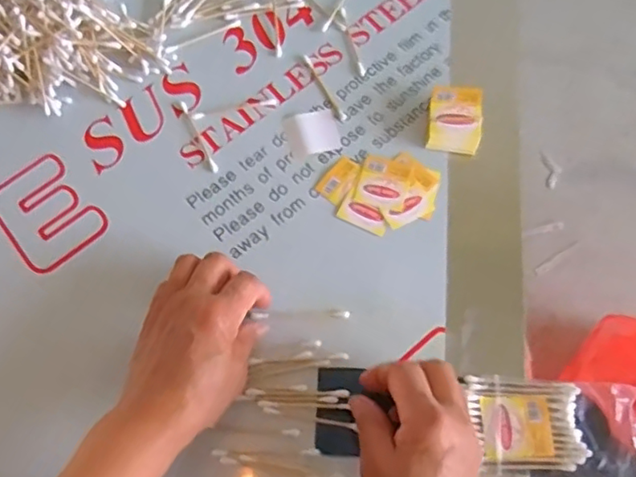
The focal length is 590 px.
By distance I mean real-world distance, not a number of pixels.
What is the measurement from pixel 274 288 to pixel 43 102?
0.26 meters

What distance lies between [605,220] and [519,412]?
0.63 m

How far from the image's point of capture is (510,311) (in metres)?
0.44

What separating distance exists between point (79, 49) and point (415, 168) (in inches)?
11.77

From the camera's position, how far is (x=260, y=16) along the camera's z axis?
1.746 ft

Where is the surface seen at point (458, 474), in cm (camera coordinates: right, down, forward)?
(7.9, 13.4, 34.0)

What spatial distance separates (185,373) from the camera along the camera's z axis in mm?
355

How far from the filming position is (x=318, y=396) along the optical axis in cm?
42.3

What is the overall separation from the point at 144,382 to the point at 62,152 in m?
0.24

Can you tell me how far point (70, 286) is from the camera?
45.6 cm

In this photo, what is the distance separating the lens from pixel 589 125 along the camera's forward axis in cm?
97.8

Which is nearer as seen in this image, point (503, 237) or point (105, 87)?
point (503, 237)

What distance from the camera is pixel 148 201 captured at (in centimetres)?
47.5

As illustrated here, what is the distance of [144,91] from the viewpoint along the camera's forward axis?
512 millimetres

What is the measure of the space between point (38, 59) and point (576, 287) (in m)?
0.80

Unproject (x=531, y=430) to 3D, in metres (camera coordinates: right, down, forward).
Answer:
(0.142, 0.128, 0.401)

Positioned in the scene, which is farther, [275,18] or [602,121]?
[602,121]

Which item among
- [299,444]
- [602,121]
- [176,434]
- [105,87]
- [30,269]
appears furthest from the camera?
[602,121]

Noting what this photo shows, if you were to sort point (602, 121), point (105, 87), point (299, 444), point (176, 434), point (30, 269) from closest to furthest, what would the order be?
point (176, 434) → point (299, 444) → point (30, 269) → point (105, 87) → point (602, 121)

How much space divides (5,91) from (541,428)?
1.624ft

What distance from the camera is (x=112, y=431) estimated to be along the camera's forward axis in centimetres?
33.5

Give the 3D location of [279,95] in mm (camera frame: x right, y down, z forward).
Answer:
(-33, -122, 508)

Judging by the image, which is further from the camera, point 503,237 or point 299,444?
point 503,237
